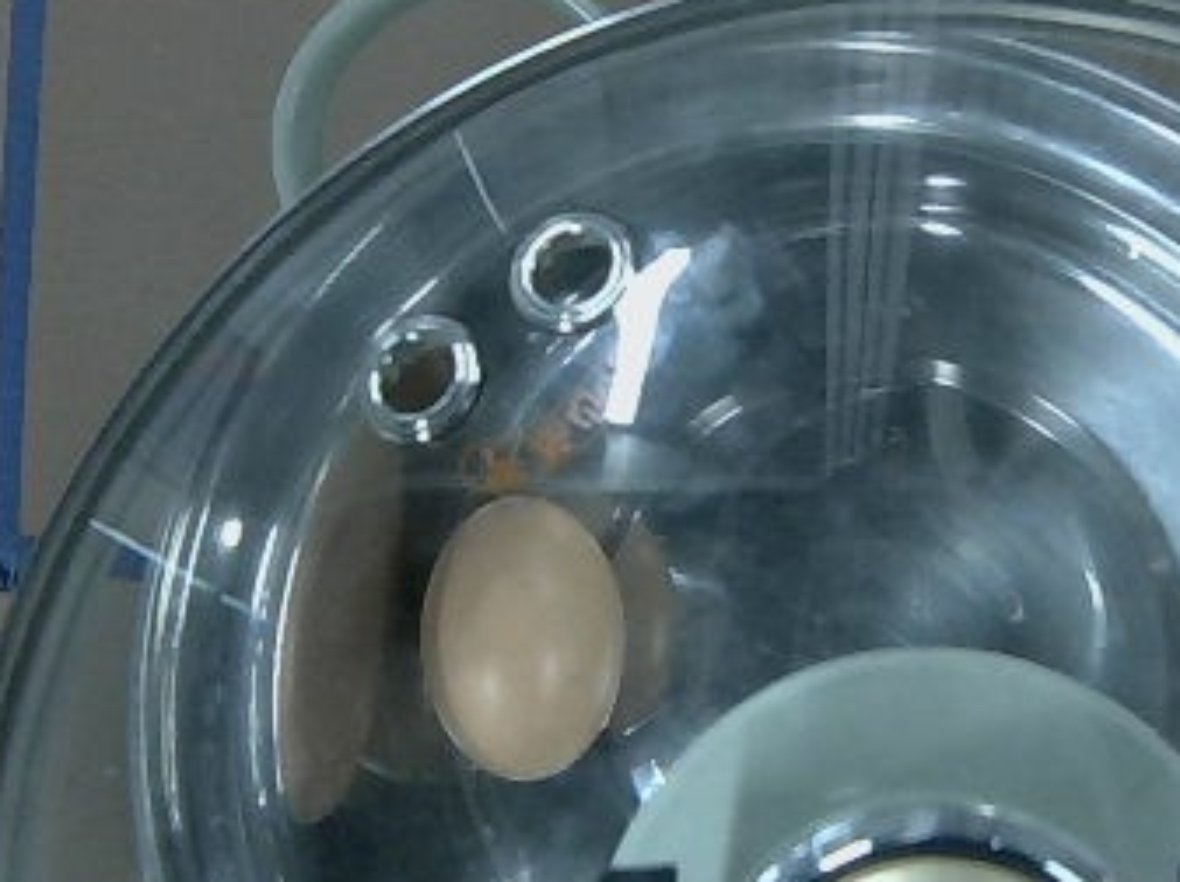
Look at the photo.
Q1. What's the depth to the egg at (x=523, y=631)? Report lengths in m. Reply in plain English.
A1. The estimated depth of the egg at (x=523, y=631) from the camera is 0.287 metres.

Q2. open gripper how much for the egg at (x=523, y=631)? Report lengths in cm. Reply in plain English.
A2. The true width of the egg at (x=523, y=631) is 3.7 centimetres.

